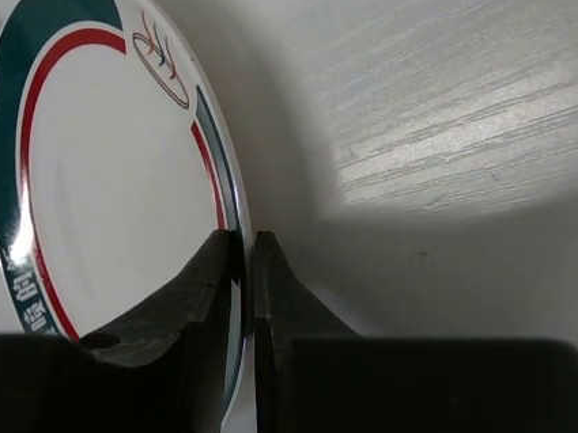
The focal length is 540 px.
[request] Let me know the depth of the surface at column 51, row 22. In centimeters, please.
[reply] 19
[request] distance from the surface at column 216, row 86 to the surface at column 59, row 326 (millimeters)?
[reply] 146
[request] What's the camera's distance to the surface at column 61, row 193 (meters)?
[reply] 0.22
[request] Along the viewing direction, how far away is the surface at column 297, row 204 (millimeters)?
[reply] 145
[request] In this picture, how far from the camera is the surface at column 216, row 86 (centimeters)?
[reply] 15
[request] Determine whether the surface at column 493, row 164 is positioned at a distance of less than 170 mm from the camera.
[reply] yes
